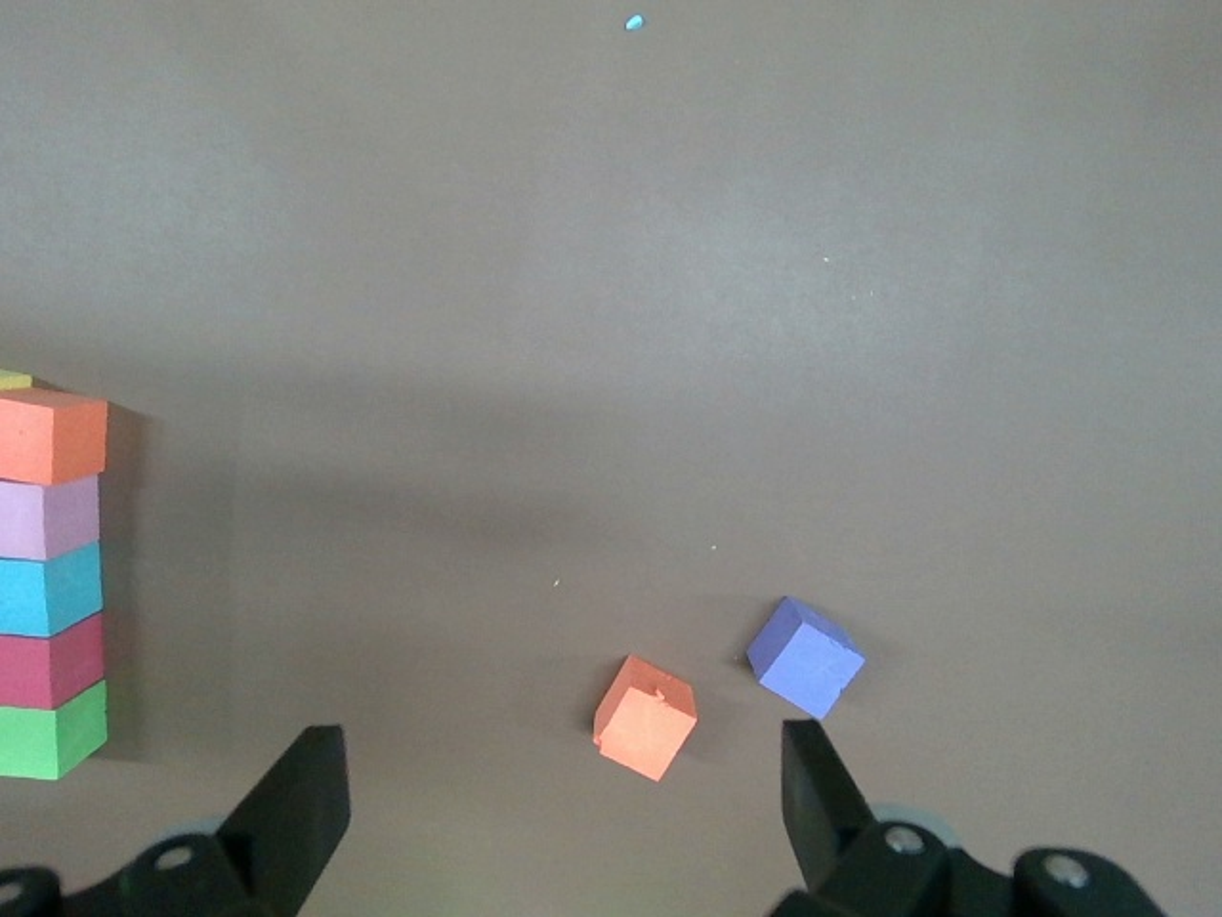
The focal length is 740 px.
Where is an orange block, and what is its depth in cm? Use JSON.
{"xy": [644, 717], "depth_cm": 56.3}
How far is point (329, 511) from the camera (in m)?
0.598
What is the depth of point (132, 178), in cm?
55.4
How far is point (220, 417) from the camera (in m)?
0.586
